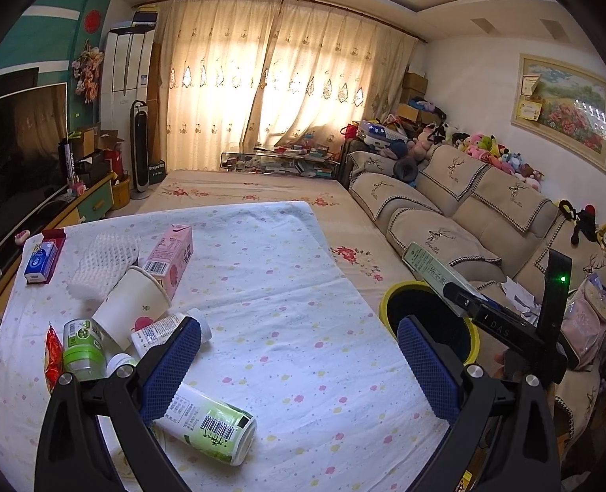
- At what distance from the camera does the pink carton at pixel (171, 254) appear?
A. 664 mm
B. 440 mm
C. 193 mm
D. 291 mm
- D
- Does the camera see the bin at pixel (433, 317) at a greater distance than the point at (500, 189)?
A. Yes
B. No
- B
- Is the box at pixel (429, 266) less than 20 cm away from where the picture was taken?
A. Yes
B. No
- B
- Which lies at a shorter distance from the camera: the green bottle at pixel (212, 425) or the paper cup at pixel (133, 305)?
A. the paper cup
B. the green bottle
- B
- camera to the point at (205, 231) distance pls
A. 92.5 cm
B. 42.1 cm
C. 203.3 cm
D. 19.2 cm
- B
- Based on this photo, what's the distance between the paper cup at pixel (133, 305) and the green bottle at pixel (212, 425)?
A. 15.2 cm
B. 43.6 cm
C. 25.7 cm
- A
